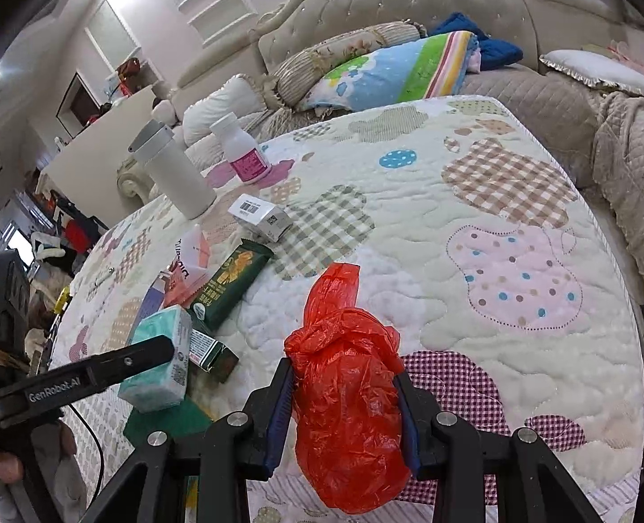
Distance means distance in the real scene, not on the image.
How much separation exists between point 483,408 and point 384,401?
0.066 metres

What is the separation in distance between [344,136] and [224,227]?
207 millimetres

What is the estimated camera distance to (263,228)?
0.800 feet

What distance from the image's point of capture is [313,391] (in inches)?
3.53

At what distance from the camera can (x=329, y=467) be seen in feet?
0.252

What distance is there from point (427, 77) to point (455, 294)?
33.16 inches

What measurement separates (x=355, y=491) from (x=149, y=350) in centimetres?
14.6

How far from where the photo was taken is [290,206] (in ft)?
0.959

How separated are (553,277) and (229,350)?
223 mm

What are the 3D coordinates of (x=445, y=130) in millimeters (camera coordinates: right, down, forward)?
(146, -166, 287)

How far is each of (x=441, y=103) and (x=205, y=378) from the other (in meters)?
0.463

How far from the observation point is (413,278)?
0.173 m

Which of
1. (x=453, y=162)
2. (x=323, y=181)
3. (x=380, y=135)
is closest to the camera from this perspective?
(x=453, y=162)

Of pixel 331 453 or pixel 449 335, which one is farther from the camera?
pixel 449 335

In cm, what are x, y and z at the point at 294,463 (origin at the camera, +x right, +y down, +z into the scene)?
(-1.7, 11.1, 12.3)

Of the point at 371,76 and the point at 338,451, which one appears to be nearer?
the point at 338,451

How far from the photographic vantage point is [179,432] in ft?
0.431

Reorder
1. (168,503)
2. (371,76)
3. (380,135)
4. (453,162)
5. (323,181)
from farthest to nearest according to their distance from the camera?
(371,76)
(380,135)
(323,181)
(453,162)
(168,503)

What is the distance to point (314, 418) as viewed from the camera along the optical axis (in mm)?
86

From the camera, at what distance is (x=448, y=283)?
0.159 metres

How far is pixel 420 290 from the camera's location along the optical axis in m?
0.165

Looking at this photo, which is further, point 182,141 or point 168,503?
point 182,141

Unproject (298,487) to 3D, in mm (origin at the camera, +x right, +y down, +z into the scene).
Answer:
(-15, 121, 112)
